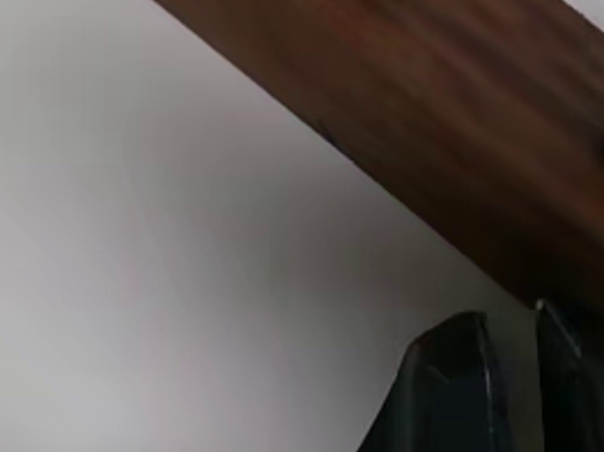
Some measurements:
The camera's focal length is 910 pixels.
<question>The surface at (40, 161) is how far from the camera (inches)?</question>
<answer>4.3 inches.</answer>
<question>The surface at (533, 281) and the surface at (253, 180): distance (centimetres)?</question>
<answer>3.6 centimetres.</answer>
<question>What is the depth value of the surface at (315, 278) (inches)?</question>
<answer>4.2 inches.</answer>
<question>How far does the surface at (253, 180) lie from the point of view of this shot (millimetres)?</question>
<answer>112 millimetres.</answer>
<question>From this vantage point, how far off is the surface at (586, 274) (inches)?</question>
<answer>3.7 inches.</answer>
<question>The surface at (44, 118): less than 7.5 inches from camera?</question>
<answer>Yes.</answer>
